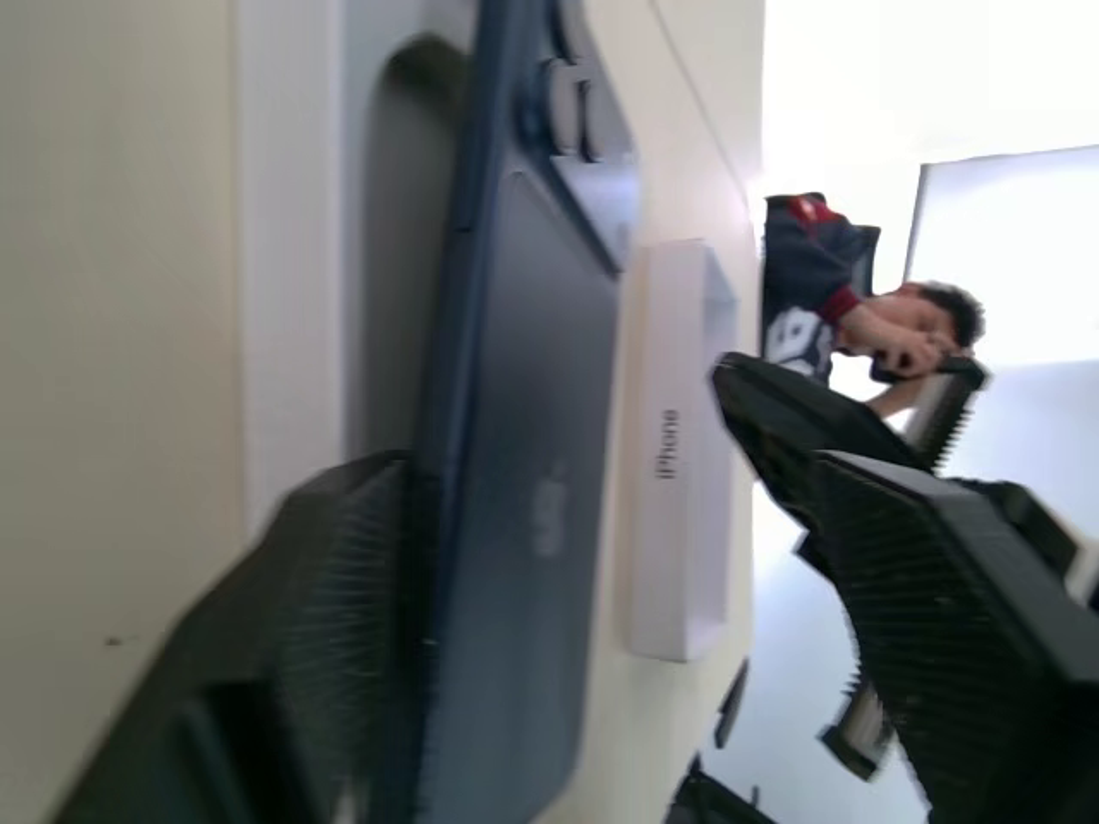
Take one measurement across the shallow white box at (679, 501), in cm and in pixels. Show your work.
Physical span ≈ 20.8 cm
Endpoints: (675, 659), (688, 241)
Span in pixels = √((688 − 675)² + (659 − 241)²) = 418 px
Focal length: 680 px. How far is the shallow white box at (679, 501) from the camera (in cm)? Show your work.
Distance from the camera = focal length × physical span / span in pixels = 680 × 20.8 / 418 = 33.8 cm
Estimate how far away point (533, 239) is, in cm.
12.5
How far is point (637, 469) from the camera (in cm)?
33.9
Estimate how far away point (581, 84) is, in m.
0.141
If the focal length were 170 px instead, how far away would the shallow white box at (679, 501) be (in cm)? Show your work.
Distance from the camera = focal length × physical span / span in pixels = 170 × 20.8 / 418 = 8.5 cm
